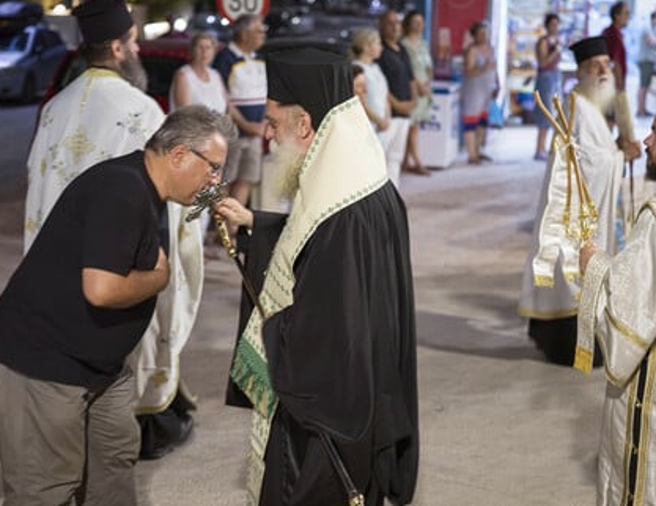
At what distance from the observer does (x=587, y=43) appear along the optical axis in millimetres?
8527

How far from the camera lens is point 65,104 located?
21.5 ft

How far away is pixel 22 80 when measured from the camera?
25.5 metres

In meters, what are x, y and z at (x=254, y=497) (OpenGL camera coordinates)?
(-0.25, -0.81, -4.75)

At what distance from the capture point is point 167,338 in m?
6.85

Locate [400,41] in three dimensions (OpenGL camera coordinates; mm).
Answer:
(776, 2268, -15298)

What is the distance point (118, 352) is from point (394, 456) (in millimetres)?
988

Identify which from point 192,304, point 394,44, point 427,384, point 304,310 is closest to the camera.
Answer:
point 304,310

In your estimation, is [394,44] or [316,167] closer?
[316,167]

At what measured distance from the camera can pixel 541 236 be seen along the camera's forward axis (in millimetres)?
6815

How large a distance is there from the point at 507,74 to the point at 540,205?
12.9 m

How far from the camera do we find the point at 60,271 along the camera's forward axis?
4.70 metres

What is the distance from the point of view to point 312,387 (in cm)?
439

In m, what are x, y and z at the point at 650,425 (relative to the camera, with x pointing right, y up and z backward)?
(1.22, -0.65, -5.38)

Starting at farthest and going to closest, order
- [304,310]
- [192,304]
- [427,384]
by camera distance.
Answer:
[427,384] → [192,304] → [304,310]

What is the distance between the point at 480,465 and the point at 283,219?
2.46 meters

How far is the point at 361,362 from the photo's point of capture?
4.38 metres

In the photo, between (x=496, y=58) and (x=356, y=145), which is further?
(x=496, y=58)

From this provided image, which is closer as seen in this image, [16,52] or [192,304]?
[192,304]

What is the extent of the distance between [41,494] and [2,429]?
0.26m

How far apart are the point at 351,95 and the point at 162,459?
9.50 ft

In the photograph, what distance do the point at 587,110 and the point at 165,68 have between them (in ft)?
23.8

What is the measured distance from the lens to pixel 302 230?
4.48m
